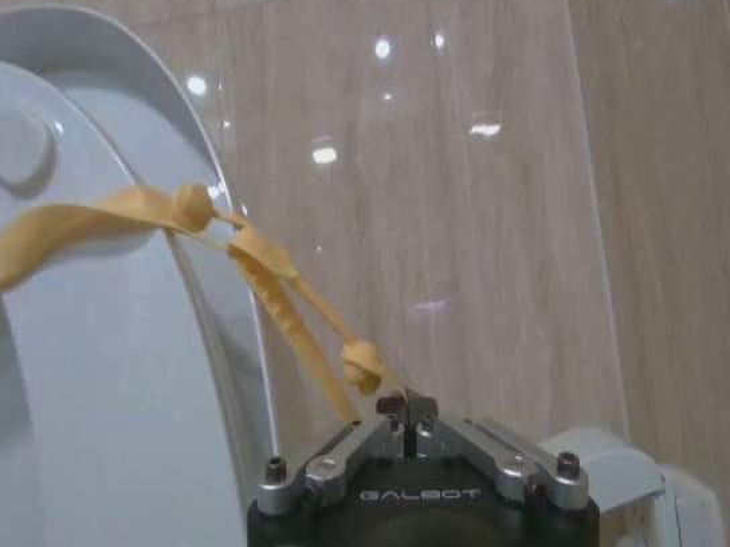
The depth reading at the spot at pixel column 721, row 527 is 33 cm.
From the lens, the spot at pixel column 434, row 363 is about 49 cm away.
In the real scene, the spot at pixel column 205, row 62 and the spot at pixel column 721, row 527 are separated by 69 cm, point to point.
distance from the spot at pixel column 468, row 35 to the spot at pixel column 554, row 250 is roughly 23 cm
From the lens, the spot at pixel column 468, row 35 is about 55 cm away.
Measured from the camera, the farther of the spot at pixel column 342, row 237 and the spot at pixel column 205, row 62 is the spot at pixel column 205, row 62.
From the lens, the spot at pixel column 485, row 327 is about 48 cm away.
